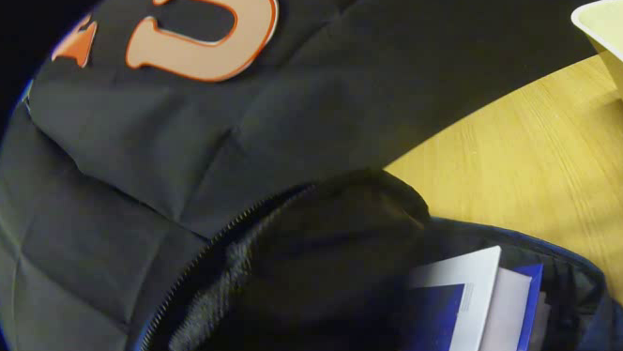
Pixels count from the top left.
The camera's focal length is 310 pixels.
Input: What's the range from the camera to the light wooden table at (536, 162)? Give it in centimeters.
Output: about 29.6 cm
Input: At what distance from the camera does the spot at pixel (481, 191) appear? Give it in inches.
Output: about 13.8 in
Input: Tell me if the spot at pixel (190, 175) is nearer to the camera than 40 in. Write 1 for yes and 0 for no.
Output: 1
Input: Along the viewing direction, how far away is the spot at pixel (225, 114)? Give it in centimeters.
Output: about 53.4 cm
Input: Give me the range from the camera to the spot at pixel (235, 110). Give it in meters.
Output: about 0.526 m
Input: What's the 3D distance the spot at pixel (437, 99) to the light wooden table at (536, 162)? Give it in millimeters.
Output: about 230 mm
